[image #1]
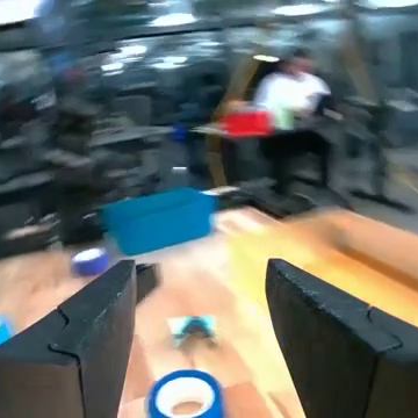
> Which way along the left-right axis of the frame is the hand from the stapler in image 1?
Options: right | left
right
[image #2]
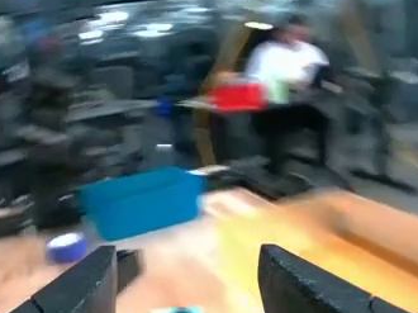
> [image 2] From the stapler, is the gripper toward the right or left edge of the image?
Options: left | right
right
